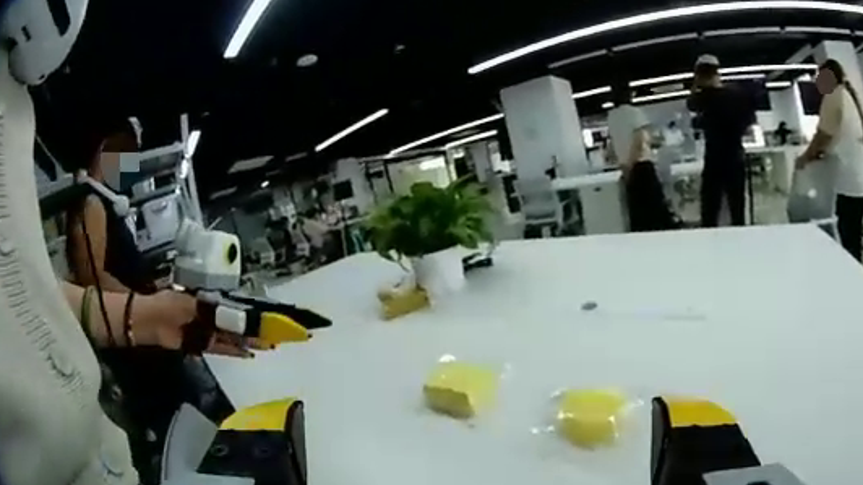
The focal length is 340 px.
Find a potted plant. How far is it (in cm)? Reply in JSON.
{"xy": [419, 227], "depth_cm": 84.9}
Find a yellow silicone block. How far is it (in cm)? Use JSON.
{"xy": [459, 388], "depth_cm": 45.0}
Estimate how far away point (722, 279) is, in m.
0.62
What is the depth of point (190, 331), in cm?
26.5
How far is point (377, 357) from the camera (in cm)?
67.8
